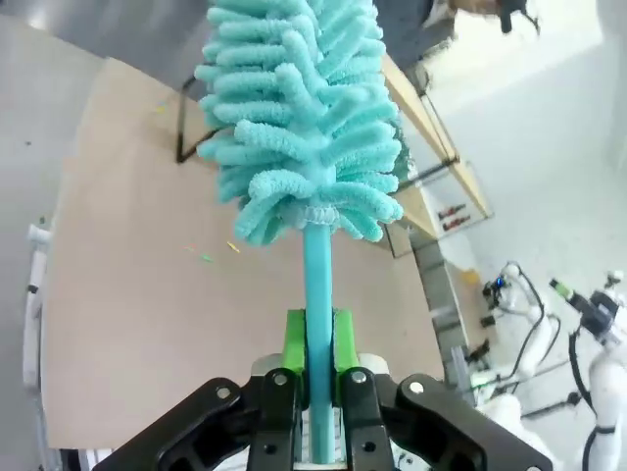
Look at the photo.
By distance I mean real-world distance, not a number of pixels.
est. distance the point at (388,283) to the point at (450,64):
201 cm
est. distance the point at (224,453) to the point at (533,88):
283 cm
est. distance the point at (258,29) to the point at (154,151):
48 cm
